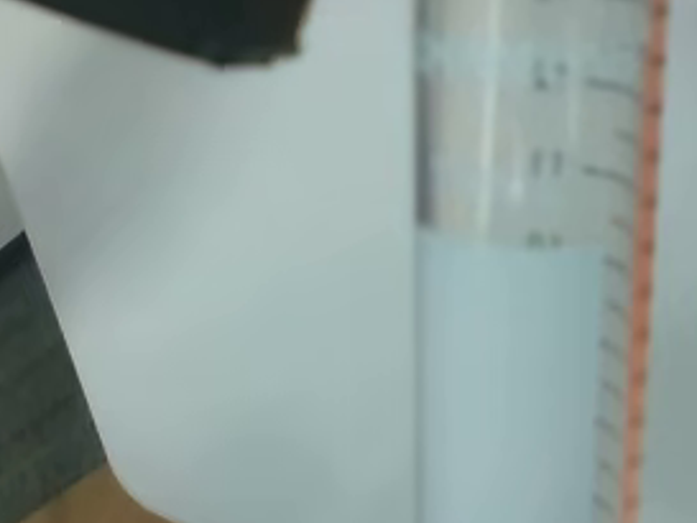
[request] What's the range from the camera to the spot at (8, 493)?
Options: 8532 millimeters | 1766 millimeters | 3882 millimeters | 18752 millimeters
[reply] 1766 millimeters
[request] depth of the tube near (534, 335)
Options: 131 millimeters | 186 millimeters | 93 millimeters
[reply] 93 millimeters
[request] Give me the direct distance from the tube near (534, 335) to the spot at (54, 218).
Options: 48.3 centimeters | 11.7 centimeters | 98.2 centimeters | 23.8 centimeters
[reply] 48.3 centimeters
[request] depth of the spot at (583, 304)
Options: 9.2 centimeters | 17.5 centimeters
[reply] 9.2 centimeters
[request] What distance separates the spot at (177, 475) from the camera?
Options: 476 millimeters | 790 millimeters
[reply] 476 millimeters
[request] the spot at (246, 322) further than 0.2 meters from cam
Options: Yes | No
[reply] Yes
